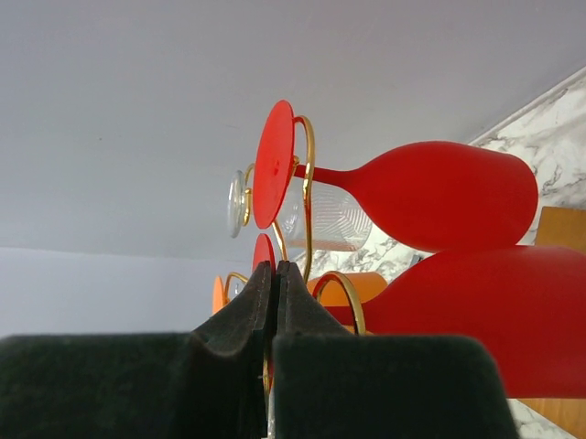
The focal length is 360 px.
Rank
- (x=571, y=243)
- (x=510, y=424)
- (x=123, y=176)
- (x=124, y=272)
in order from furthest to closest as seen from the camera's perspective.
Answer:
(x=124, y=272) > (x=123, y=176) > (x=571, y=243) > (x=510, y=424)

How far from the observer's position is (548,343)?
6.20 inches

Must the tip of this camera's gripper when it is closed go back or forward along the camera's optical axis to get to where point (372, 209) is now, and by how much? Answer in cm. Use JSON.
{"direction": "forward", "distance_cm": 8.4}

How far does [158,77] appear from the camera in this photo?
0.404 meters

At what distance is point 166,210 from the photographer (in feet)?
2.472

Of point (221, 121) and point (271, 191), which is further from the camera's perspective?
point (221, 121)

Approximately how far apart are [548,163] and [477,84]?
12.1 centimetres

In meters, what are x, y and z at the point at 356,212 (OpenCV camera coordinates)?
(0.051, -0.008, 0.301)

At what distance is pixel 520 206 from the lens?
0.742 ft

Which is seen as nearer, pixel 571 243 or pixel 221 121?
pixel 571 243

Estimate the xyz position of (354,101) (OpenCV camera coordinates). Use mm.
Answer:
(74, -152, 448)

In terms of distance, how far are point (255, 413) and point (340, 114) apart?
1.471 ft

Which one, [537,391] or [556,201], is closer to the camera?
[537,391]

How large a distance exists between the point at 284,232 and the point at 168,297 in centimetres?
81.7

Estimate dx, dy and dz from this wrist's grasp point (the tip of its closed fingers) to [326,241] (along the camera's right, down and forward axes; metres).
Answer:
(0.032, -0.002, 0.163)

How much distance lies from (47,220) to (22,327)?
0.300 meters

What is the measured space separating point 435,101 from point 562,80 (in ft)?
0.446

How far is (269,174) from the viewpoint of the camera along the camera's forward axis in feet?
0.715

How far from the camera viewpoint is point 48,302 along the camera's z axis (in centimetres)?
89.6

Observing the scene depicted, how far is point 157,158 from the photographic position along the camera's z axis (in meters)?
0.565

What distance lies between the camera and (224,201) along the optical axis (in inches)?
28.32

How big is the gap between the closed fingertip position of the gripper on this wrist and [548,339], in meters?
0.123

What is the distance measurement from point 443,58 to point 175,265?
0.891 metres

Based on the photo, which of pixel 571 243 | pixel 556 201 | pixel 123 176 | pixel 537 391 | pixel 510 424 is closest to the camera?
pixel 510 424

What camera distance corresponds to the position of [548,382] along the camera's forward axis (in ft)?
0.524

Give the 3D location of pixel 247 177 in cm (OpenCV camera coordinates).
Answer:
(-3.9, -3.5, 28.8)

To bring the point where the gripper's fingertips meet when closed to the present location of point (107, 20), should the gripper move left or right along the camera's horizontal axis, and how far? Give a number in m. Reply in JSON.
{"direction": "left", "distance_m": 0.172}
